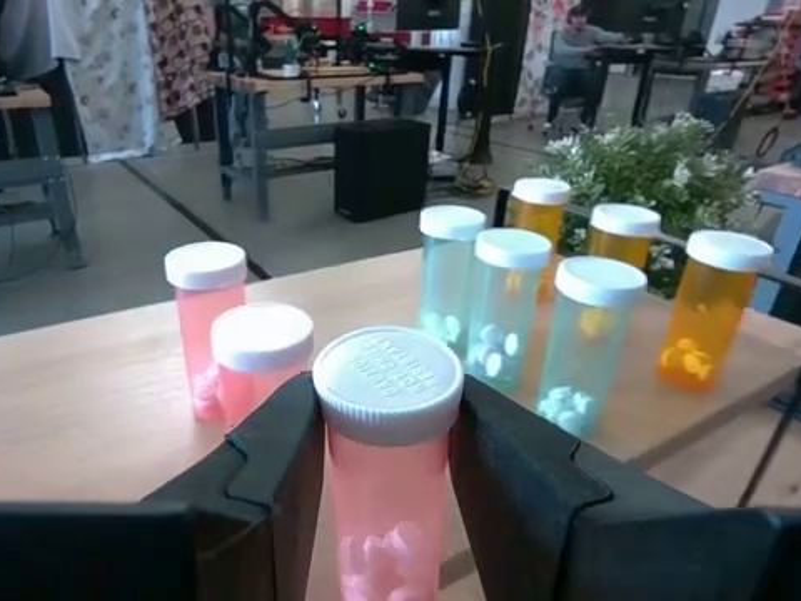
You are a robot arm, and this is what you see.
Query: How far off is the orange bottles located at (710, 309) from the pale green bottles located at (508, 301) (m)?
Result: 0.082 metres
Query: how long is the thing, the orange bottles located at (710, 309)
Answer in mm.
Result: 65 millimetres
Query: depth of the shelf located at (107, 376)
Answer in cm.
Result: 22.7 centimetres
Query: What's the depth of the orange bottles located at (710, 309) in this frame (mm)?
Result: 209 millimetres
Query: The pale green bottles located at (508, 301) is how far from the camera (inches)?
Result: 8.0 inches
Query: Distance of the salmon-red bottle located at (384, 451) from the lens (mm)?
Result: 93 millimetres
